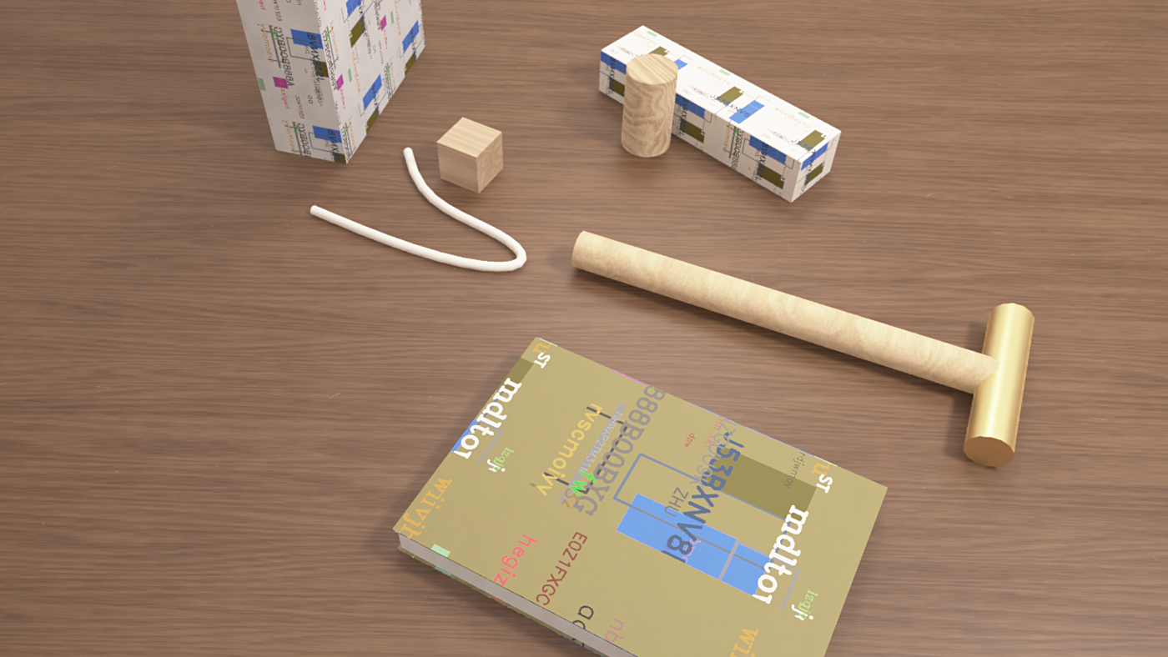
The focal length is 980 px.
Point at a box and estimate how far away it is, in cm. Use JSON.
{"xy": [732, 117], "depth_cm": 71.1}
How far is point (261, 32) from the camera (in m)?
0.652
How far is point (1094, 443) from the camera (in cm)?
57.7
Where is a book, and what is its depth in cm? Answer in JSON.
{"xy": [641, 519], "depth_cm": 51.2}
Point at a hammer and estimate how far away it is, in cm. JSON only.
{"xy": [848, 335], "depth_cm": 59.9}
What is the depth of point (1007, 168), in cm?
74.2
